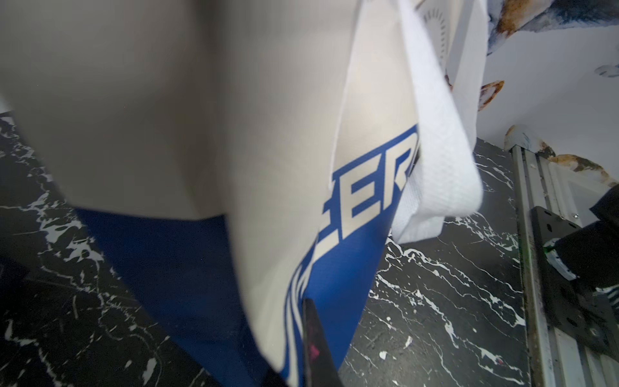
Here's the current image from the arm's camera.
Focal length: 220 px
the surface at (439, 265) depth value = 27.4 cm.
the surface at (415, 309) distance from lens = 23.5 cm.
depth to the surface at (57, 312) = 17.6 cm.
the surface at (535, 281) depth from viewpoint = 28.4 cm.
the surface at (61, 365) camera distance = 15.8 cm.
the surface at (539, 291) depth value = 27.6 cm.
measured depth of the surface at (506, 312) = 25.2 cm.
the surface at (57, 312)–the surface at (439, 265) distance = 38.7 cm.
